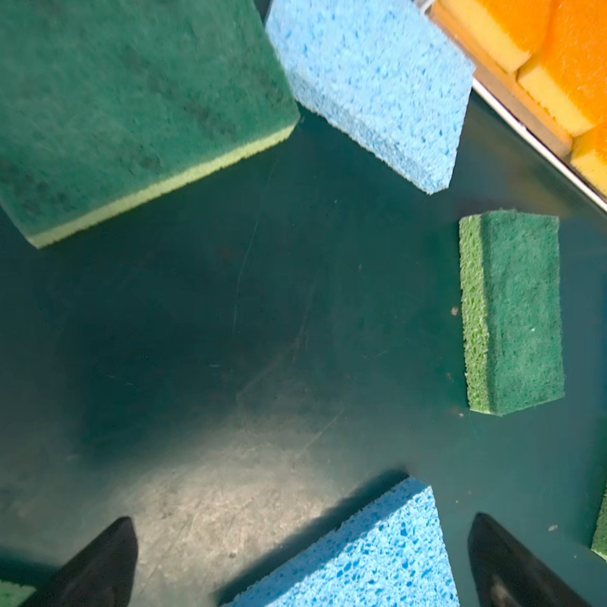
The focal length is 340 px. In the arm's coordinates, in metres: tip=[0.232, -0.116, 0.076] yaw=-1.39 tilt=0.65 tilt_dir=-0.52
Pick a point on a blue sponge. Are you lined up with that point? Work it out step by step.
Blue sponge: at (377, 70)
Spot straight below the gripper: (239, 444)
Offset right in the picture ~ 0.065 m
Offset up in the picture ~ 0.167 m
Picture right, in the arm's axes = (cos(yaw), sin(yaw)) = (cos(-1.39), sin(-1.39)) = (0.180, -0.984)
Picture up, in the arm's axes = (-sin(yaw), cos(yaw)) = (0.984, 0.180)
Move = offset right * picture right + offset up * picture up = 0.065 * (0.180, -0.984) + 0.167 * (0.984, 0.180) = (0.176, -0.034) m
Goal = tip + move = (0.232, -0.116) + (0.176, -0.034) = (0.408, -0.150) m
Length of the move = sqrt(0.176**2 + (-0.034)**2) = 0.179 m
Lined up (within 0.02 m)? 0.179 >= 0.02, so no
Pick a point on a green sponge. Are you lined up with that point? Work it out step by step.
Green sponge: at (509, 243)
Spot straight below the gripper: (239, 444)
Offset right in the picture ~ 0.156 m
Offset up in the picture ~ 0.095 m
Picture right, in the arm's axes = (cos(yaw), sin(yaw)) = (cos(-1.39), sin(-1.39)) = (0.180, -0.984)
Picture up, in the arm's axes = (-sin(yaw), cos(yaw)) = (0.984, 0.180)
Move = offset right * picture right + offset up * picture up = 0.156 * (0.180, -0.984) + 0.095 * (0.984, 0.180) = (0.122, -0.136) m
Goal = tip + move = (0.232, -0.116) + (0.122, -0.136) = (0.354, -0.252) m
Length of the move = sqrt(0.122**2 + (-0.136)**2) = 0.183 m
Lined up (within 0.02 m)? 0.183 >= 0.02, so no
